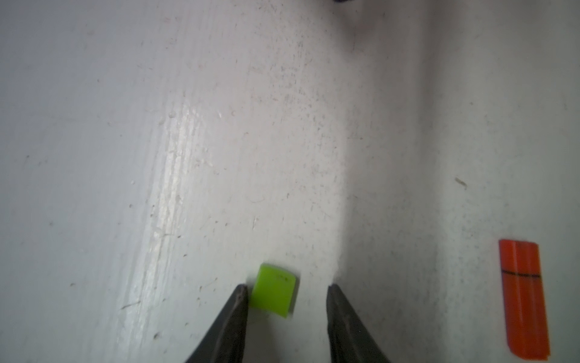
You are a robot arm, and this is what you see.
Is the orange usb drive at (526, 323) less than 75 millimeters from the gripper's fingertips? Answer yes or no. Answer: No
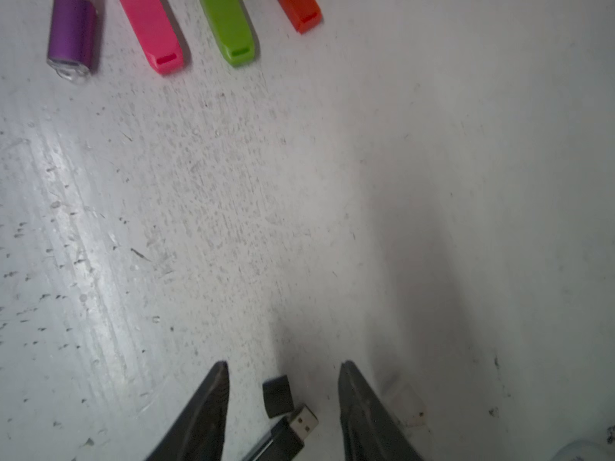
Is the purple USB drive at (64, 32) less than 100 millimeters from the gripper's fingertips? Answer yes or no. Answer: No
